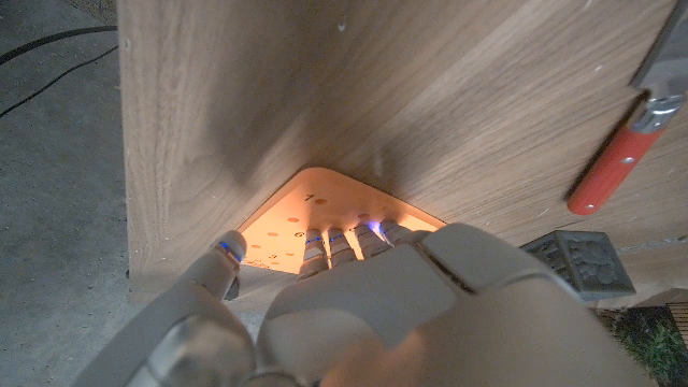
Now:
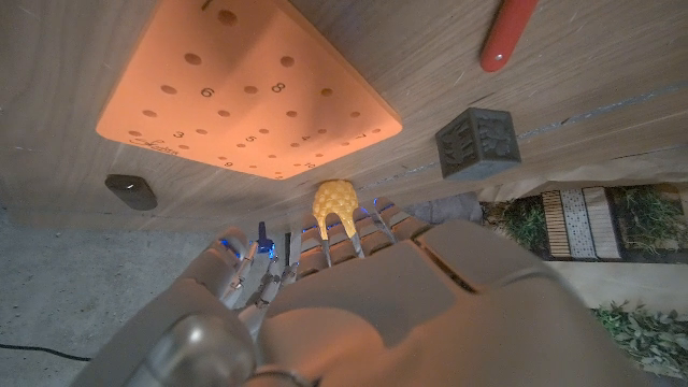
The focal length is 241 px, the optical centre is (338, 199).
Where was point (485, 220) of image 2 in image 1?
hidden
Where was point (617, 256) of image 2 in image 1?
out of view
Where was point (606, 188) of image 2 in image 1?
out of view
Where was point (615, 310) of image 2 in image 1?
out of view
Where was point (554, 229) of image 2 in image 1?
out of view
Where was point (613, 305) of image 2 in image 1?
out of view
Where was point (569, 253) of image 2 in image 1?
out of view
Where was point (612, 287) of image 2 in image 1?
out of view
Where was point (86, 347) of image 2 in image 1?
out of view
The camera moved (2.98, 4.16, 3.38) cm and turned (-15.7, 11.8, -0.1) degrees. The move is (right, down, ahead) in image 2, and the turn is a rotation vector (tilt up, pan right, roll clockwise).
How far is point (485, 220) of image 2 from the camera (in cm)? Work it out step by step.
In image 1: hidden, so can't triangulate
Estimated depth ≈ 54.5 cm
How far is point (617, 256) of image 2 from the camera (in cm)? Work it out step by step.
In image 1: out of view, so can't triangulate
Estimated depth ≈ 40.6 cm
